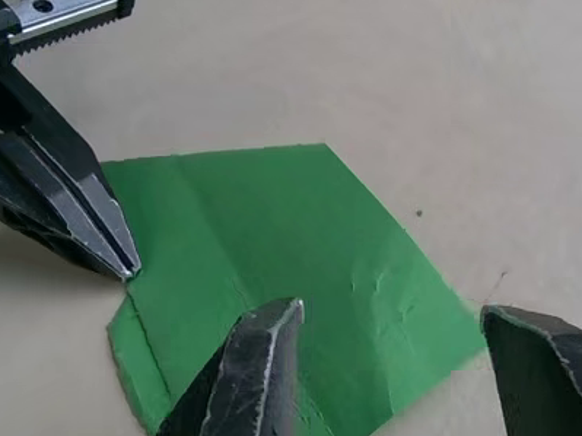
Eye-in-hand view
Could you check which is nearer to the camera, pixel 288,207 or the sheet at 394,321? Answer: The sheet at 394,321.
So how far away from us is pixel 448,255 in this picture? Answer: Around 166 mm.
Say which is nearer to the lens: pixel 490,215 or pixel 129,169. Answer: Pixel 490,215.
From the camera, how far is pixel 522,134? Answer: Around 187 mm.
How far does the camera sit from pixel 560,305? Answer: Around 147 mm.
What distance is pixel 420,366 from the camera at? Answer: Around 145 mm.
